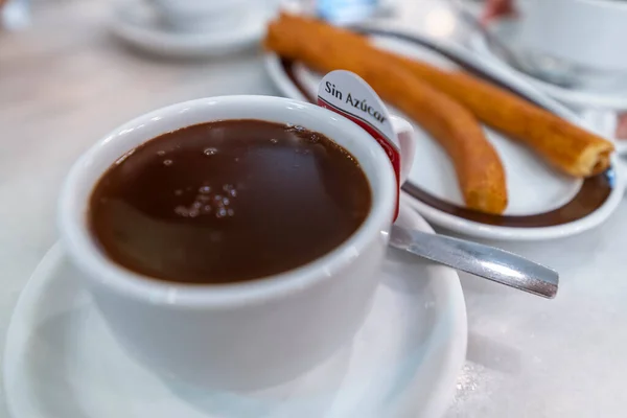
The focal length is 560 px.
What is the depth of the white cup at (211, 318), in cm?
14.2
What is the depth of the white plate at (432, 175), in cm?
25.6
